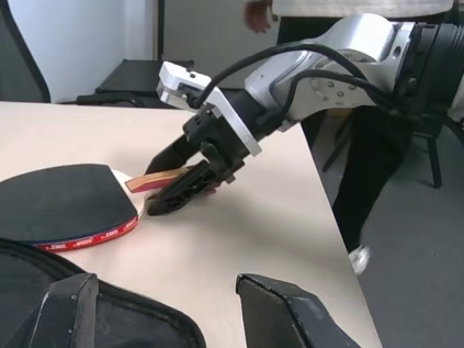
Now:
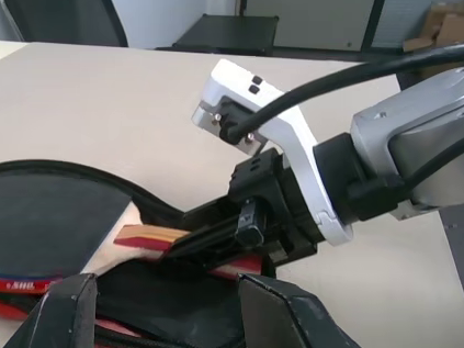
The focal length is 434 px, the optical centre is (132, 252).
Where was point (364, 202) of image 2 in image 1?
moved
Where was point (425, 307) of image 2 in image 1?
out of view
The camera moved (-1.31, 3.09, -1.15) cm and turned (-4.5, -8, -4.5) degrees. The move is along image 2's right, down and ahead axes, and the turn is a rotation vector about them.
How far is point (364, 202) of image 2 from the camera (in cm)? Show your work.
Same point in image 1: it moved, so can't triangulate
Depth by eye ≈ 21.0 cm
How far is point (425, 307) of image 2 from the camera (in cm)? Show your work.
Same point in image 1: out of view, so can't triangulate
Depth by eye ≈ 26.2 cm
